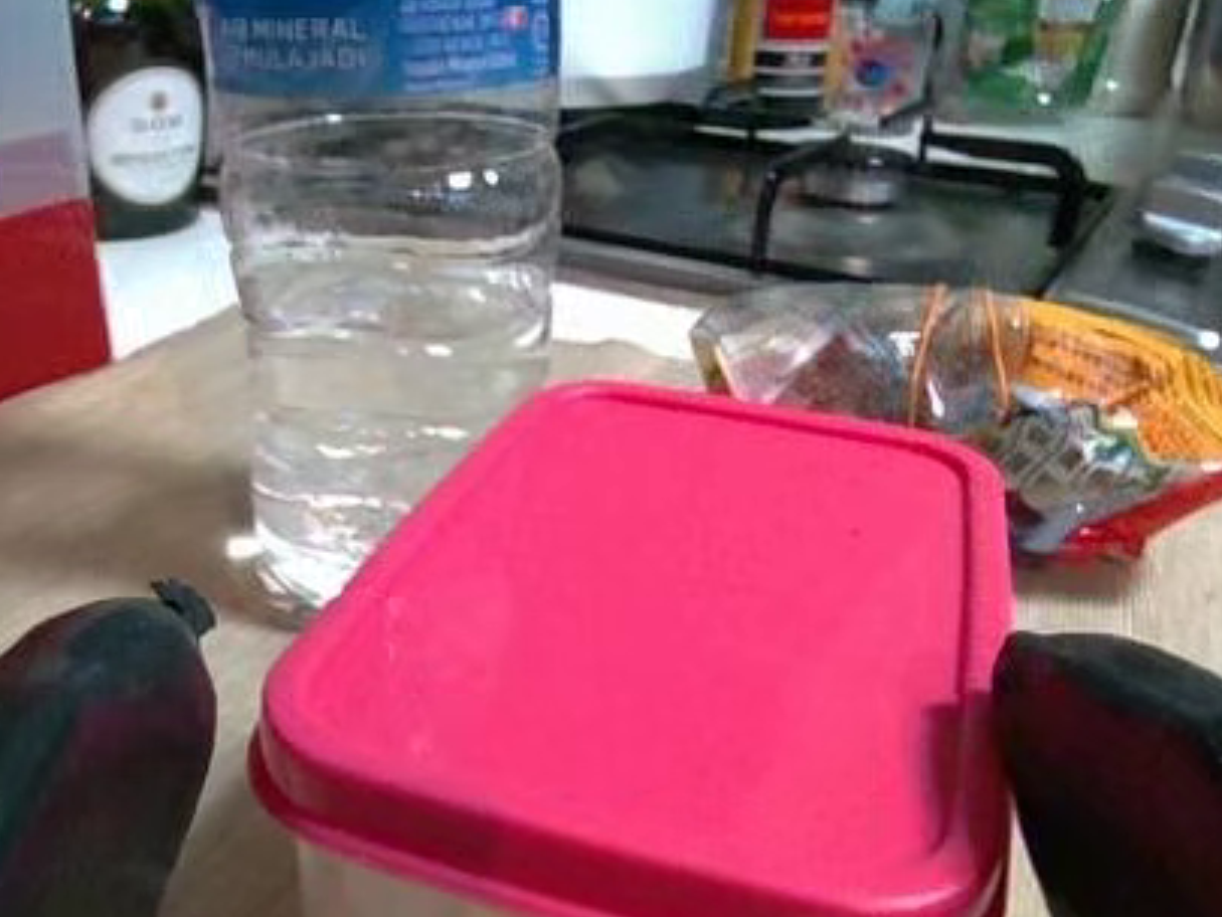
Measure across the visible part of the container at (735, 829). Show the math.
True size ≈ 5.9 cm
Endpoints: (291, 829), (1006, 829)
Apparent size = 1006 - 291 = 715 px
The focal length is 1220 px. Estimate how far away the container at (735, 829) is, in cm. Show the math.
Depth = focal length · true size / apparent size = 1220 · 5.9 / 715 = 10.1 cm
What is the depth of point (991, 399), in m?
0.259
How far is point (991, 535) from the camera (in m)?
0.134
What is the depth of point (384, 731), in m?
0.107
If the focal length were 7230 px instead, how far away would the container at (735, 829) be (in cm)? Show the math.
Depth = focal length · true size / apparent size = 7230 · 5.9 / 715 = 59.7 cm
